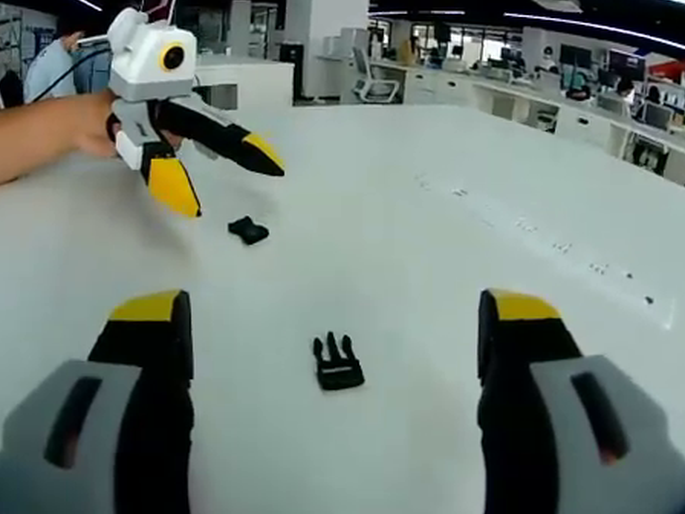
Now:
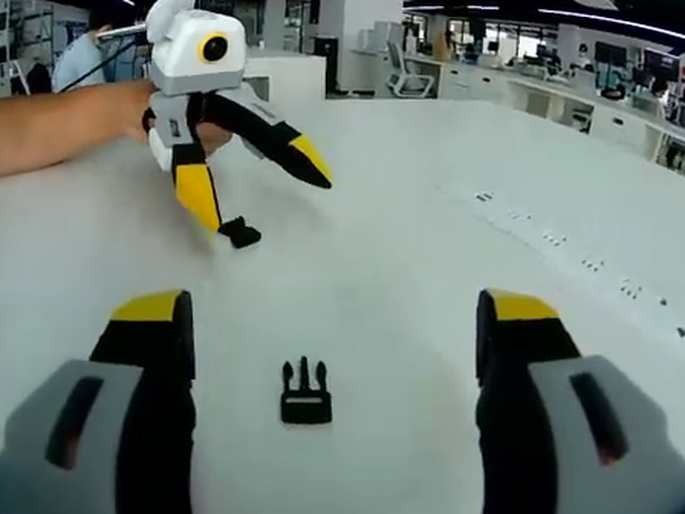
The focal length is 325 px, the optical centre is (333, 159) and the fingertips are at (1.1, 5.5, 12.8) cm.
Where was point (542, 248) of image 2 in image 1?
[515, 234]
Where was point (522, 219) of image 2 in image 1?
[495, 210]
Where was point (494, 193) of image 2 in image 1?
[468, 189]
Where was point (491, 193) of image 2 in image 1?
[466, 189]
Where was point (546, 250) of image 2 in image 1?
[519, 236]
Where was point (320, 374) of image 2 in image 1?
[346, 345]
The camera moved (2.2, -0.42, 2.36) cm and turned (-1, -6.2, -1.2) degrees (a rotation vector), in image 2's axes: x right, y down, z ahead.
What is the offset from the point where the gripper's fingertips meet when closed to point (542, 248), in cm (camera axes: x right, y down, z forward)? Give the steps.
Same point in image 1: (515, 234)
Lens distortion: too large to triangulate
Depth ≈ 23.1 cm
Right of the camera ≈ 18.0 cm
Down from the camera ≈ 7.7 cm
Offset = (right, down, depth) - fingertips = (18.0, 7.7, 23.1) - (1.1, 5.5, 12.8) = (16.9, 2.2, 10.3) cm
Would closing now pinch that exact spot? no
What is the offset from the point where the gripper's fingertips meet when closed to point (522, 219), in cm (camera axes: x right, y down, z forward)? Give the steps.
Same point in image 1: (495, 210)
Lens distortion: too large to triangulate
Depth ≈ 27.2 cm
Right of the camera ≈ 18.2 cm
Down from the camera ≈ 5.8 cm
Offset = (right, down, depth) - fingertips = (18.2, 5.8, 27.2) - (1.1, 5.5, 12.8) = (17.1, 0.3, 14.4) cm
Would closing now pinch that exact spot? no
